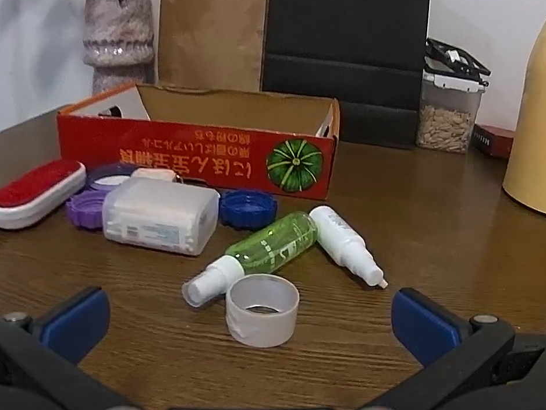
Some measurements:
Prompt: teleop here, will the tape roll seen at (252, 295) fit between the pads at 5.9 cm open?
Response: yes

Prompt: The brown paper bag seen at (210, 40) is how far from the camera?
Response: approx. 72.1 cm

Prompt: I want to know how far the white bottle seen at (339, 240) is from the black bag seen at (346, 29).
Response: approx. 42.1 cm

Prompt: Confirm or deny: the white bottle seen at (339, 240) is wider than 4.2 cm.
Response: no

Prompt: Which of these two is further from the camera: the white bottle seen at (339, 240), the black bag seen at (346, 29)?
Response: the black bag

